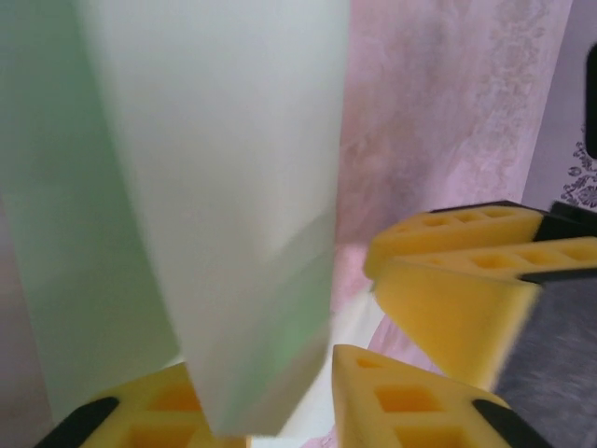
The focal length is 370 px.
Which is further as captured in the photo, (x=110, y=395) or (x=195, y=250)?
(x=195, y=250)

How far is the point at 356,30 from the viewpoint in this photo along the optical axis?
0.390 feet

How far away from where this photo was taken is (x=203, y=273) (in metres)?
0.10

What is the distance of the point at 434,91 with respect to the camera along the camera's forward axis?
17.8 cm

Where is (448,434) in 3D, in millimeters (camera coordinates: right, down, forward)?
(25, 34, 59)

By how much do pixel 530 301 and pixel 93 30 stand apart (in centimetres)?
9.8

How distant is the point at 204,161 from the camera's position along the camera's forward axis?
3.36 inches

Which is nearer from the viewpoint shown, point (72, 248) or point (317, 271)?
point (72, 248)

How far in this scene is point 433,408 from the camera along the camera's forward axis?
66 millimetres

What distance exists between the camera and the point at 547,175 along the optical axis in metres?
0.50

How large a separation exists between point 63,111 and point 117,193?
17 mm

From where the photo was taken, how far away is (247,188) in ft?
0.32

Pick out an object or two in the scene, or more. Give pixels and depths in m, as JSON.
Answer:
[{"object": "folded paper", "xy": [215, 187], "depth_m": 0.090}]

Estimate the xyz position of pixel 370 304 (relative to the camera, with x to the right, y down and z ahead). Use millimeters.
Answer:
(39, 39, 184)

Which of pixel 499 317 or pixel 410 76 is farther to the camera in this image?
pixel 410 76

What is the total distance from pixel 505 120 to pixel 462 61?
0.14 metres

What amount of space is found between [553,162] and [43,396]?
1.933ft

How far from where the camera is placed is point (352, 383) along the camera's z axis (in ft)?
0.23
